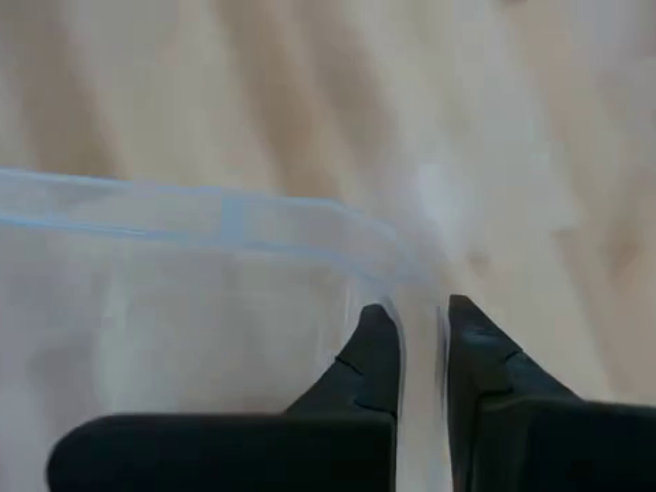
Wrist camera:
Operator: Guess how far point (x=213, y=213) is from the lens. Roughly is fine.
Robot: It's roughly 28 centimeters from the lens.
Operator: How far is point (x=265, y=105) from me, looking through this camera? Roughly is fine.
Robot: 28 centimeters from the camera.
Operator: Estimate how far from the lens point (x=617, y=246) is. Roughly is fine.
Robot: Looks like 28 centimeters.
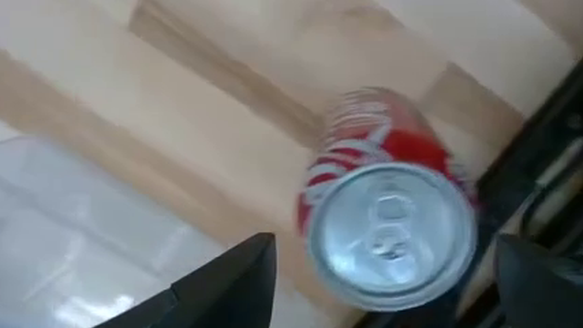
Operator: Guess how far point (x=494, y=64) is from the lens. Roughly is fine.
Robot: It's roughly 23 centimeters from the lens.
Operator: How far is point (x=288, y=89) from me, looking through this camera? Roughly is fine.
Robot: 26 centimeters from the camera.
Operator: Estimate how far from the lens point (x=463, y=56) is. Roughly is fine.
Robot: Looks like 24 centimeters.
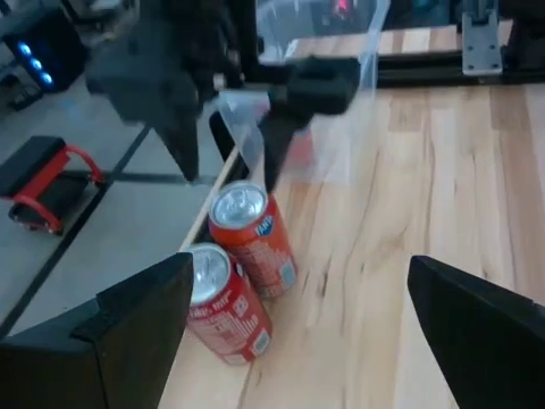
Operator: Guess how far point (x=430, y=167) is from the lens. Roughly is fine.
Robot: It's roughly 46 centimeters from the lens.
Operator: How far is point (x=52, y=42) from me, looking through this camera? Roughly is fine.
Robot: 289 centimeters from the camera.
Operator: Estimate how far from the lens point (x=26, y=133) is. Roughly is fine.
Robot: Looks like 264 centimeters.
